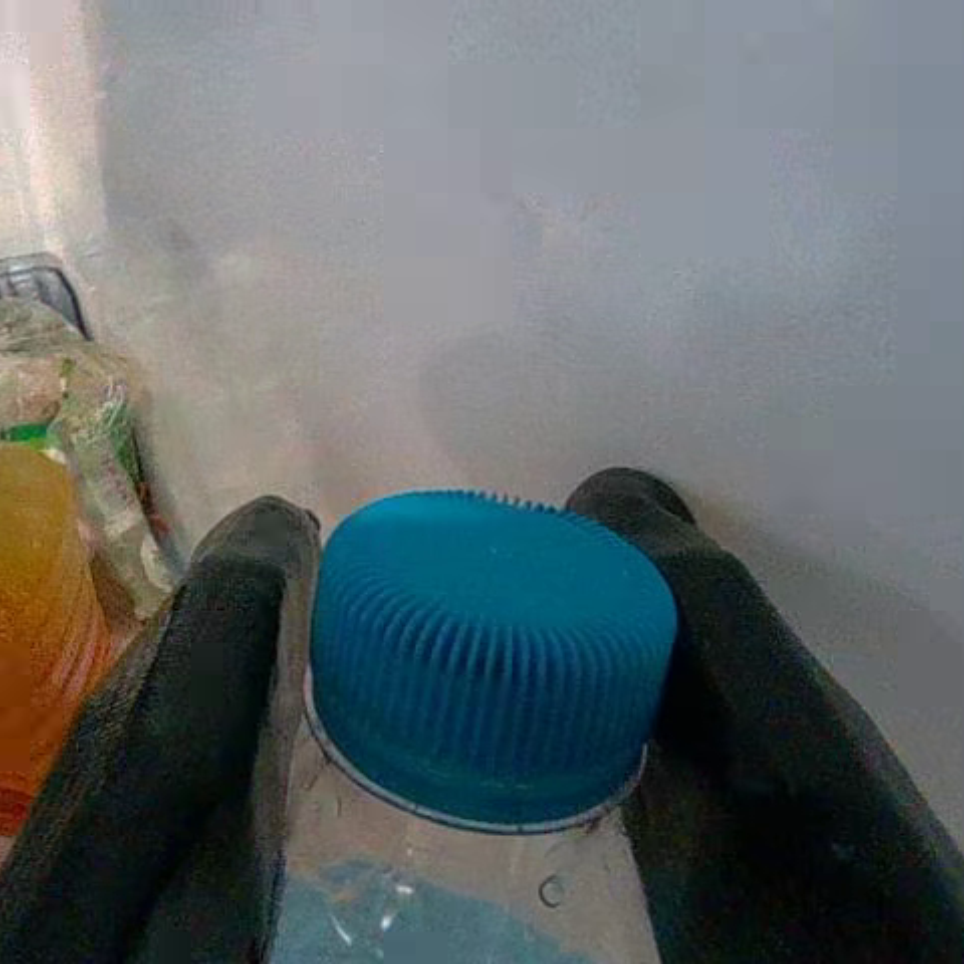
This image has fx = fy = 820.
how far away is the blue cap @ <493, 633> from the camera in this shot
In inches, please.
2.5
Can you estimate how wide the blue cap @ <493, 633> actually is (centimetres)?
2.9
